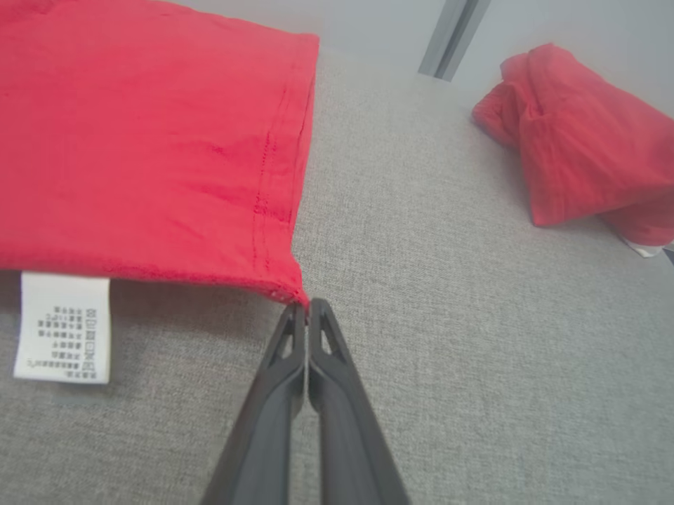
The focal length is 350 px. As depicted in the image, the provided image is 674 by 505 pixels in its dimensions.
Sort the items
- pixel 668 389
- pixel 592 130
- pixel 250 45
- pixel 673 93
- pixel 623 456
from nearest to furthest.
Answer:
pixel 623 456 → pixel 668 389 → pixel 592 130 → pixel 250 45 → pixel 673 93

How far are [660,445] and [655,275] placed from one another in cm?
13.0

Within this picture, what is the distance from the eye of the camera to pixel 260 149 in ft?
0.616

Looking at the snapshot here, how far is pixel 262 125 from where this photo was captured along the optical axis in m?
0.201

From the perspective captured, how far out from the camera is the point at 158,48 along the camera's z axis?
237 millimetres

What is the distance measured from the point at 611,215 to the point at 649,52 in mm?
566

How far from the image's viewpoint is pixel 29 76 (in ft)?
0.589

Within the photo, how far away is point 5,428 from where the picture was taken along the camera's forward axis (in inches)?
3.56

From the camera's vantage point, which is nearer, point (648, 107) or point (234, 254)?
point (234, 254)

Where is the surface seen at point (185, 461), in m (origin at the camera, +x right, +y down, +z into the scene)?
(-0.048, 0.066, 0.101)

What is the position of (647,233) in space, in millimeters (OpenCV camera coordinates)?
(206, -12, 247)

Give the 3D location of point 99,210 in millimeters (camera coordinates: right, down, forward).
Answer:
(-97, -17, 133)

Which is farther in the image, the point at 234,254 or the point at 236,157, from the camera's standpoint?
the point at 236,157

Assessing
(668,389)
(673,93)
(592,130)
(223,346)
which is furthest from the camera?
(673,93)

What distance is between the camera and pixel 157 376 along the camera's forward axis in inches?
4.37

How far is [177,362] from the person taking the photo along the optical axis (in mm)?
116

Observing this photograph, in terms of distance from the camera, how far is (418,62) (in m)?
0.647

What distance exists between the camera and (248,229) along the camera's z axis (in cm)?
15.1

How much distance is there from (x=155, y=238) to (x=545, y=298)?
0.625 ft

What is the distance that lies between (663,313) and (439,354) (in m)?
0.166

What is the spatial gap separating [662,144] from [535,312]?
13.9cm

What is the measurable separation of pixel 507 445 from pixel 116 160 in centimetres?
20.6
